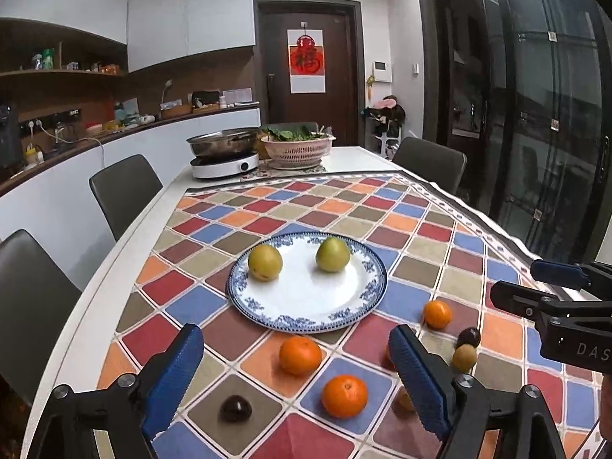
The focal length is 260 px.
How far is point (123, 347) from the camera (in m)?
0.265
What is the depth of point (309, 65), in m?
1.960
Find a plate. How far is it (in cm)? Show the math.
Position in the image: (307, 298)
Opposite edges: (227, 282), (386, 282)
Size in the image = 386 − 227 = 159 px
Real size ≈ 21.4 cm
Depth = focal length × real size ÷ size in the image = 260 × 21.4 ÷ 159 = 35.0 cm
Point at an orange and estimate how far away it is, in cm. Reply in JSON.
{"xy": [345, 393], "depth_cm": 19.1}
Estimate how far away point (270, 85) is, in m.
2.018
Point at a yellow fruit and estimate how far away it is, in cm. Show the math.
Position in the image: (264, 260)
Opposite edges: (265, 244), (265, 281)
Size in the image = 281 − 244 = 37 px
Real size ≈ 5.0 cm
Depth = focal length × real size ÷ size in the image = 260 × 5.0 ÷ 37 = 35.1 cm
